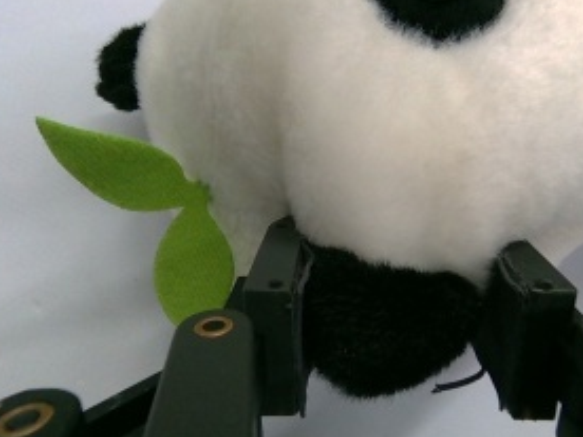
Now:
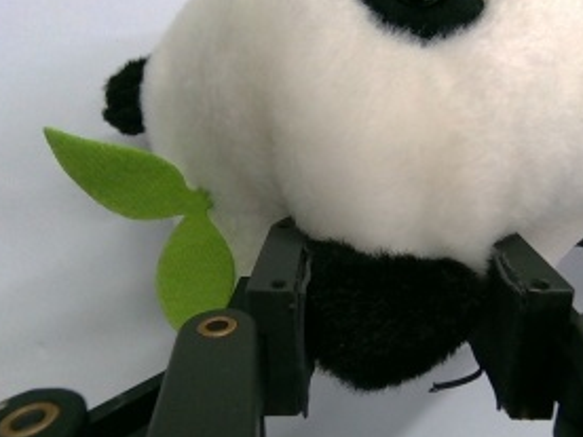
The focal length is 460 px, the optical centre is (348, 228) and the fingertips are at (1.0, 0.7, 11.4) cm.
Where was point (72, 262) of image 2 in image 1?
[68, 252]
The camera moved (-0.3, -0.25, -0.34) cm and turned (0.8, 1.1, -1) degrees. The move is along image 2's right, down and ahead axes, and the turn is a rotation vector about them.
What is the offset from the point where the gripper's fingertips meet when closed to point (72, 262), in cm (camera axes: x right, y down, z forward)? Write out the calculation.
Match in image 1: (68, 252)
Lens distortion: small
Without the rotation = (68, 252) rotated by (-0.8, -1.1, 1) degrees = (55, 254)
Parallax in x = 55 - 72 = -17 px
Pixels from centre = 55 - 348 = -293 px
Depth = (focal length * move right - pixels from centre * move ahead) / parallax = (460 * (-0.3) - (-293) * (-0.34)) / (-17) = (-138 - 99.62) / (-17) = -237.62 / (-17) = 14.0 cm
Right of the camera = (x - centre x) * depth / focal length = (72 - 348) * 14.0 / 460 = -8.4 cm
Down from the camera = (y - centre y) * depth / focal length = (262 - 228) * 14.0 / 460 = 1.0 cm
From the fingertips = (right, down, depth) - fingertips = (-8.4, 1.0, 14.0) - (1.0, 0.7, 11.4) = (-9.4, 0.3, 2.6) cm
Would the fingertips close on that exact spot? no
